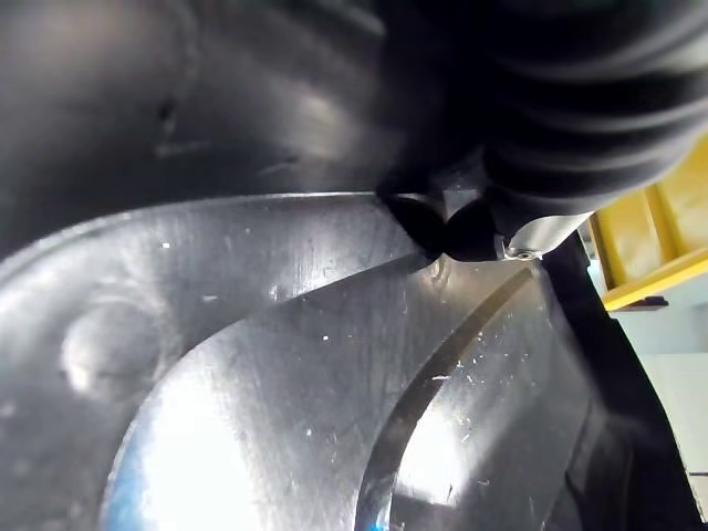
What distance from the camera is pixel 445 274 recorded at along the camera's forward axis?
124mm

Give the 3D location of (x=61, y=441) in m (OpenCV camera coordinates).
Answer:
(-0.049, 0.027, 0.055)

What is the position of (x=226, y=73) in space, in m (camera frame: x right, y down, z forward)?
(-0.020, -0.030, 0.050)

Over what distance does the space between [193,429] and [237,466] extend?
0.01m

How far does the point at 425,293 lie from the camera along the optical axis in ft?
0.38

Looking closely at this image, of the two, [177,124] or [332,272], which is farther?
[332,272]

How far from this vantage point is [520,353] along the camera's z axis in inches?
6.38

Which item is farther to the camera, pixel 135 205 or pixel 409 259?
pixel 409 259

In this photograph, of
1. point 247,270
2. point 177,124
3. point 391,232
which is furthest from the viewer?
point 391,232

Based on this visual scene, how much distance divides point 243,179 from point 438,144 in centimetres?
4.7

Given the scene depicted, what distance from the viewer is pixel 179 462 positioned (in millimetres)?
65

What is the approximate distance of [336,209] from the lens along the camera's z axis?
9.1 cm

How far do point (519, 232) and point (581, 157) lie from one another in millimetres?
32

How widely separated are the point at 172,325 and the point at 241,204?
30mm

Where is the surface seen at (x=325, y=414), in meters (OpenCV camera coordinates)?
(-0.010, 0.036, 0.089)

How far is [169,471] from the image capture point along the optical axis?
0.210ft

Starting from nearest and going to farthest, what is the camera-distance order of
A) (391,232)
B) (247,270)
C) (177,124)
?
(177,124), (247,270), (391,232)

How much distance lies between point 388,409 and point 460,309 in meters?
0.05

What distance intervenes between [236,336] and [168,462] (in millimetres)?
26

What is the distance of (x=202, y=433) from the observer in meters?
0.07

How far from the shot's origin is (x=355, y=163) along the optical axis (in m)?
0.08

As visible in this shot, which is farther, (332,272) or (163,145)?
(332,272)

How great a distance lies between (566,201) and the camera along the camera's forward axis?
80 mm
